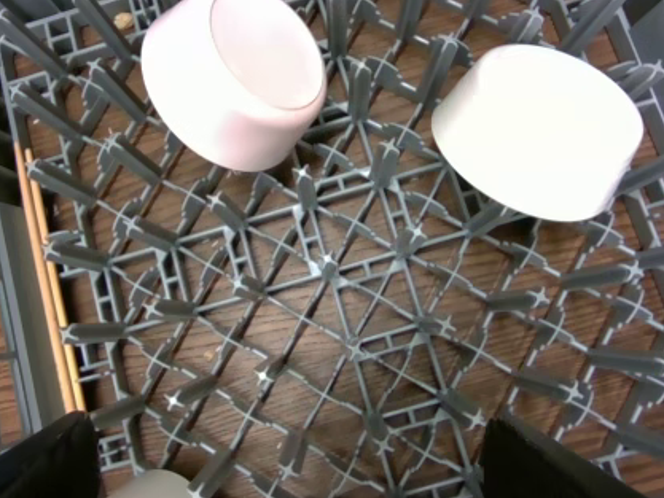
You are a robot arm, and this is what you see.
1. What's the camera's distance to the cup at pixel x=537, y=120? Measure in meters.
About 0.272 m
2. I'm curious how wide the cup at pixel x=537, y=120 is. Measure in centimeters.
About 10.4 cm
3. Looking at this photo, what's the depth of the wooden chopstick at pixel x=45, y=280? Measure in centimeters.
About 37.2 cm
